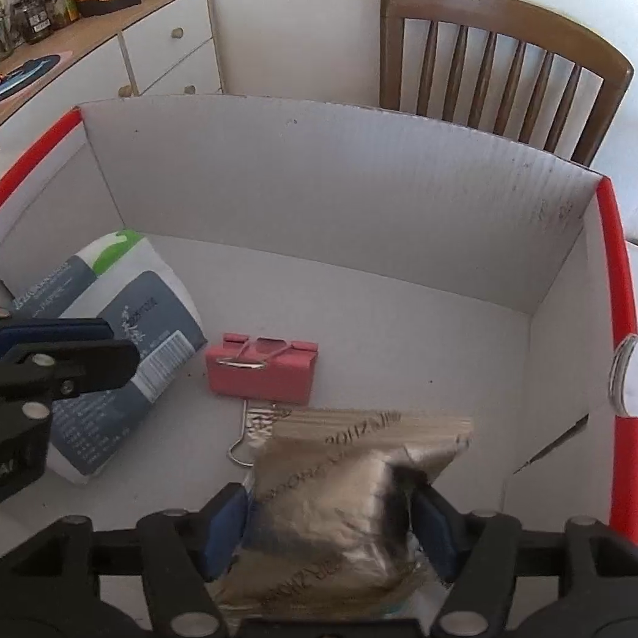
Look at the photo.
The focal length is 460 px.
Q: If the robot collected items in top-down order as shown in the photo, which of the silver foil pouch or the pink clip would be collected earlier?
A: the pink clip
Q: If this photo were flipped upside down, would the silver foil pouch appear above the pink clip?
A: yes
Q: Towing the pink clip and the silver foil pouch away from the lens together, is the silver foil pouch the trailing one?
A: yes
